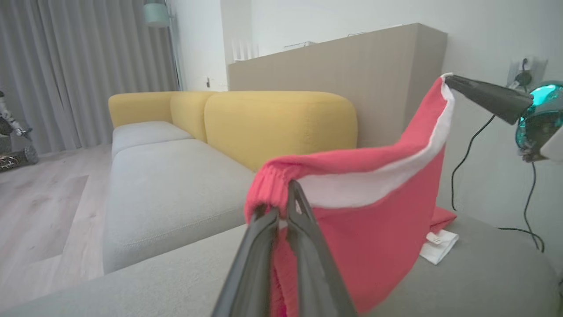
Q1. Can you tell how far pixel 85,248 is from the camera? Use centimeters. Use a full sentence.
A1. The distance from the camera to pixel 85,248 is 98.5 cm.

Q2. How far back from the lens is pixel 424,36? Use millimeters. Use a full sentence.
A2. Pixel 424,36 has a depth from the camera of 682 mm.

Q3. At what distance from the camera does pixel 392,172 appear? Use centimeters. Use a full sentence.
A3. Pixel 392,172 sits 12.9 cm from the camera.

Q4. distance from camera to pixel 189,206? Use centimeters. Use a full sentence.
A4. Measured from the camera, pixel 189,206 is 66.1 cm away.

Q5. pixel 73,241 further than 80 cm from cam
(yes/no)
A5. Yes

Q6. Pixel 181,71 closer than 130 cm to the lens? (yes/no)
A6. No

